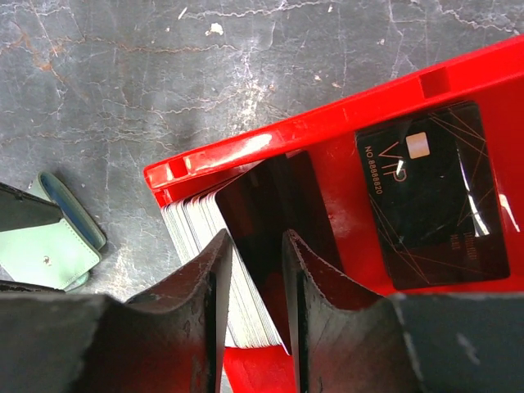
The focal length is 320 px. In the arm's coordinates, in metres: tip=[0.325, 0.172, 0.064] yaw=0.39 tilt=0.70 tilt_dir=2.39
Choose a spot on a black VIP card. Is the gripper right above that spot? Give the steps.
Black VIP card: pixel (431, 191)
Spot straight below the gripper: (256, 235)
Error right in the picture ~ 0.076 m
Error up in the picture ~ 0.020 m
Picture right, in the arm's axes = (cos(yaw), sin(yaw)) = (cos(0.39), sin(0.39)) = (0.925, 0.380)
Picture up, in the arm's axes = (-sin(yaw), cos(yaw)) = (-0.380, 0.925)
Move = error right * picture right + error up * picture up = 0.076 * (0.925, 0.380) + 0.020 * (-0.380, 0.925) = (0.063, 0.047) m
Goal = tip + move = (0.325, 0.172) + (0.063, 0.047) = (0.388, 0.219) m
Distance to move = sqrt(0.063**2 + 0.047**2) = 0.079 m
Lined up (within 0.02 m)? 0.079 >= 0.02, so no
